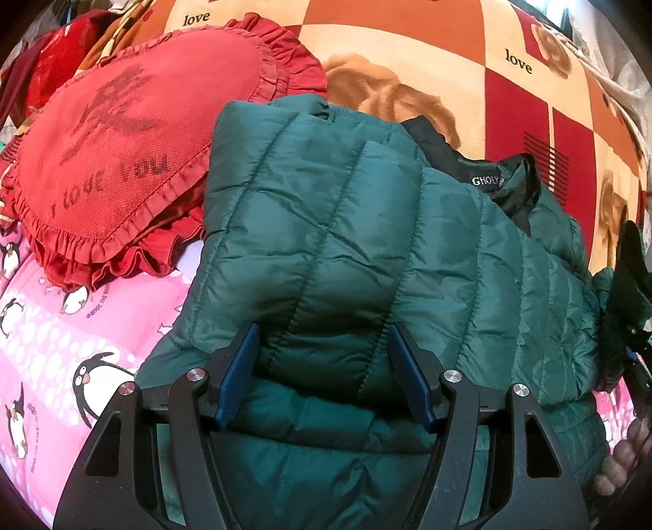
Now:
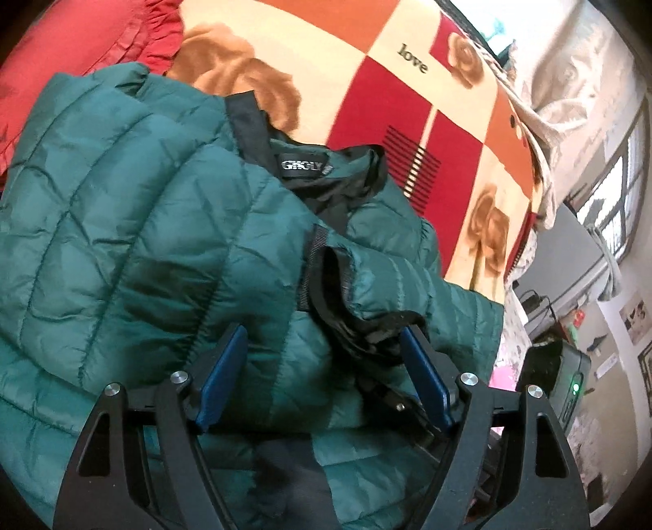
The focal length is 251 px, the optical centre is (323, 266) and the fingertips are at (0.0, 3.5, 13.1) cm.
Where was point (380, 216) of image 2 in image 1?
[544, 218]
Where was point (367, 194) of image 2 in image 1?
[537, 200]
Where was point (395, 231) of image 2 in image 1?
[555, 230]
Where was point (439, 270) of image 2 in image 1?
[586, 263]
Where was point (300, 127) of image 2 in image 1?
[462, 145]
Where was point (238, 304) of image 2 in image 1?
[499, 300]
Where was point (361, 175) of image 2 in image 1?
[523, 183]
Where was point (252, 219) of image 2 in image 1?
[484, 230]
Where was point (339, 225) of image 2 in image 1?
[526, 230]
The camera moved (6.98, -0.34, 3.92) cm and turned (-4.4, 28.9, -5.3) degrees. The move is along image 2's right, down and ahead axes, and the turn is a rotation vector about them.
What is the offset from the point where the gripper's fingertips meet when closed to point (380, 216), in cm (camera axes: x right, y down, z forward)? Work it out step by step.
In image 1: (544, 218)
Lens distortion: too large to triangulate
Estimated depth ~ 24.8 cm
Right of the camera ~ 5.9 cm
Down from the camera ~ -5.1 cm
Offset = (right, down, depth) - fingertips = (5.9, -5.1, 24.8) - (0.0, 3.5, 13.1) = (5.9, -8.6, 11.7) cm
Would closing now pinch that exact spot? no
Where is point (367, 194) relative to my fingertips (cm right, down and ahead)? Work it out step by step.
In image 1: (537, 200)
Lens distortion: too large to triangulate
Estimated depth ~ 23.5 cm
Right of the camera ~ 4.4 cm
Down from the camera ~ -7.1 cm
Offset = (right, down, depth) - fingertips = (4.4, -7.1, 23.5) - (0.0, 3.5, 13.1) = (4.4, -10.6, 10.4) cm
Would closing now pinch that exact spot? no
